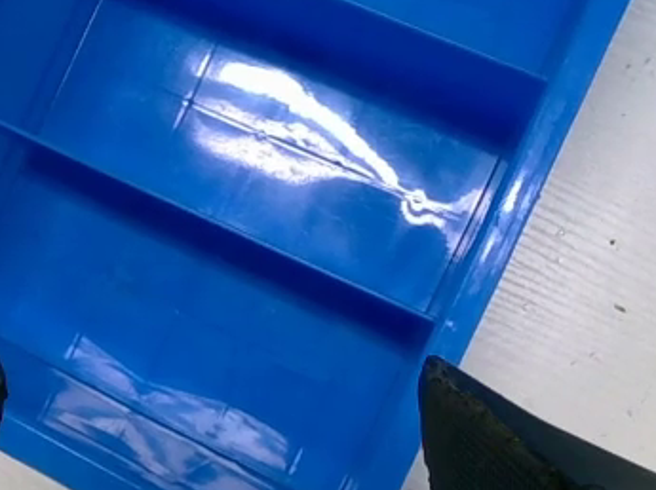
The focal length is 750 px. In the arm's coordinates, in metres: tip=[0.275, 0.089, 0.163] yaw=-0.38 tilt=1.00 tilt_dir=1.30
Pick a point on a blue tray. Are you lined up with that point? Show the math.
Blue tray: at (242, 88)
Going straight down, the gripper lands at: (288, 370)
Offset right in the picture ≈ -0.019 m
Offset up in the picture ≈ 0.114 m
Picture right, in the arm's axes = (cos(yaw), sin(yaw)) = (cos(-0.38), sin(-0.38)) = (0.929, -0.371)
Picture up, in the arm's axes = (-sin(yaw), cos(yaw)) = (0.371, 0.929)
Move = offset right * picture right + offset up * picture up = -0.019 * (0.929, -0.371) + 0.114 * (0.371, 0.929) = (0.025, 0.113) m
Target = tip + move = (0.275, 0.089) + (0.025, 0.113) = (0.300, 0.202) m
Distance to move = sqrt(0.025^2 + 0.113^2) = 0.116 m
Lined up (within 0.02 m)? 0.116 >= 0.02, so no
